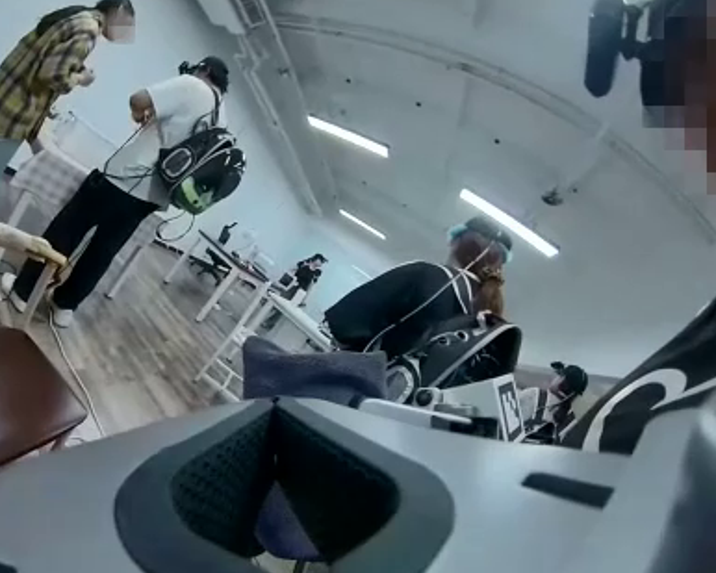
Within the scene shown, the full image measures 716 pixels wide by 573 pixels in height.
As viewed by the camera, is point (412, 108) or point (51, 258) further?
point (412, 108)

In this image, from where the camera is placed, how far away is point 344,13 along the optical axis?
84.87 inches

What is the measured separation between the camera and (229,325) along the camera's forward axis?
124.90 inches

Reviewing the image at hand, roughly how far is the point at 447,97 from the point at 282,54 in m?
1.89

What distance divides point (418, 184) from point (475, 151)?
1.45m

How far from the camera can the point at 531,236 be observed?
3.15 metres

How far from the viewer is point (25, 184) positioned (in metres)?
0.63

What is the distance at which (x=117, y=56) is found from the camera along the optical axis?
1553 millimetres

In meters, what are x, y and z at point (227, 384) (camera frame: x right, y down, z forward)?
(-0.934, 0.756, 1.875)

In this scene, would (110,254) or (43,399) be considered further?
(110,254)

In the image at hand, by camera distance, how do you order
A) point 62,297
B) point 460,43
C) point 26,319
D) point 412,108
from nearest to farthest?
point 26,319 < point 62,297 < point 460,43 < point 412,108

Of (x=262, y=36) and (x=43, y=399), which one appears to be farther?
(x=262, y=36)

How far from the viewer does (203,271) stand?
3918 millimetres

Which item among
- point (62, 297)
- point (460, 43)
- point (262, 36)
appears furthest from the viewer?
point (262, 36)

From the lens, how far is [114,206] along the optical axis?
3.036ft

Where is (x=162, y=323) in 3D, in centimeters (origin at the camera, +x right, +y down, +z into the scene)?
(-156.1, 33.0, 190.1)

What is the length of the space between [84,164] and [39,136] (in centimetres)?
30.5

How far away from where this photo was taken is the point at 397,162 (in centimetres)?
444.9

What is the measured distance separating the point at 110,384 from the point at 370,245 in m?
5.26

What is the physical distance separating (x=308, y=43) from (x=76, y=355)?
4.01m

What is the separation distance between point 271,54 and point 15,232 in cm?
369.2

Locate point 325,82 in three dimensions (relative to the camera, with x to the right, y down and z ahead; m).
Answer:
(-0.301, -2.867, 3.422)

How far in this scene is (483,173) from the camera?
144.10 inches
